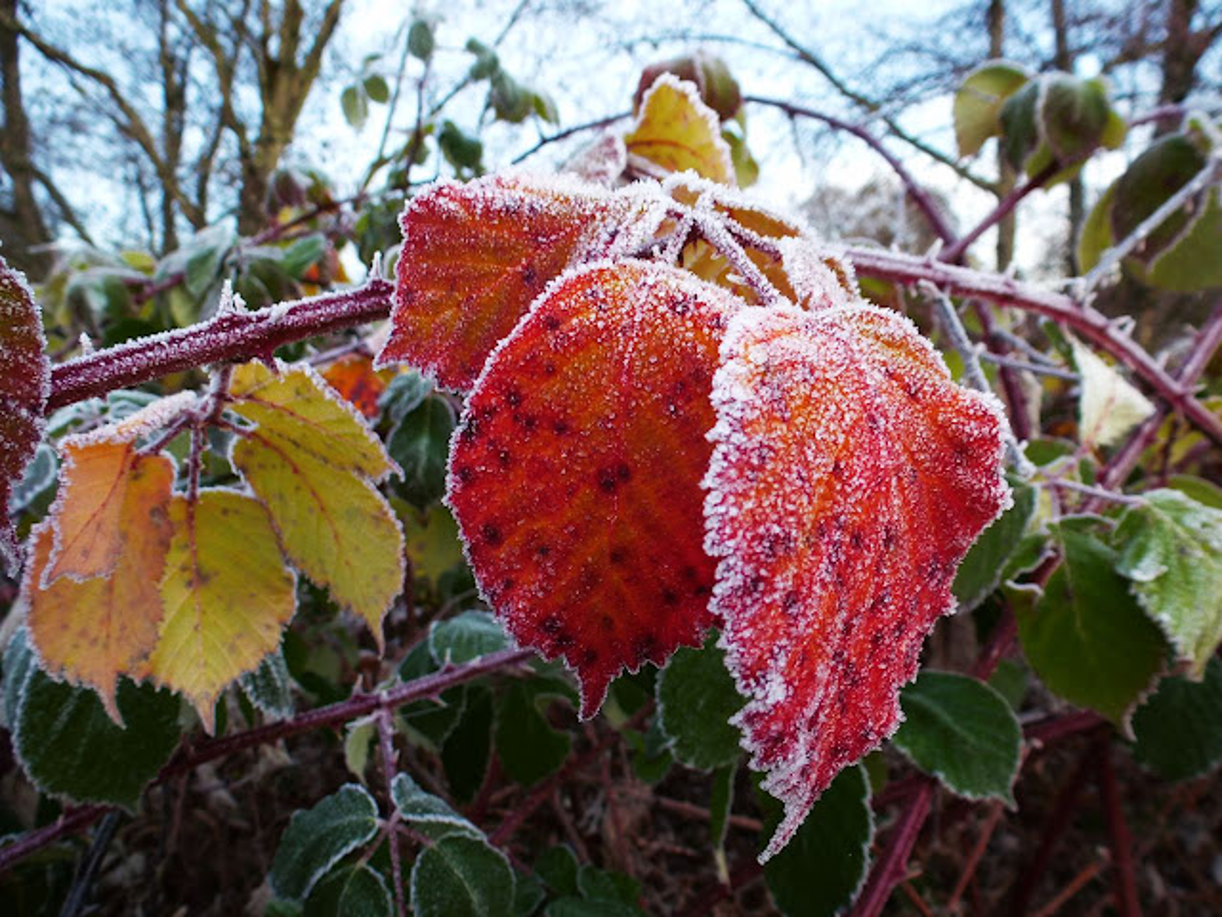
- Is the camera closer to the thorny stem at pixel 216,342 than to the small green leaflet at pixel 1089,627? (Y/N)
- Y
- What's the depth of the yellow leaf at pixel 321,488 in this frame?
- About 15.7 cm
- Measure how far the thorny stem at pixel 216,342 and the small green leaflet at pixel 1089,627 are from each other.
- About 16.1 cm
